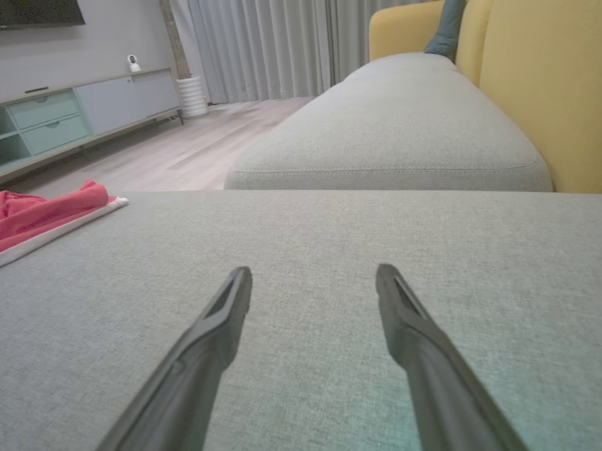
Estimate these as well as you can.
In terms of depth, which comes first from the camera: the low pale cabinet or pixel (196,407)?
pixel (196,407)
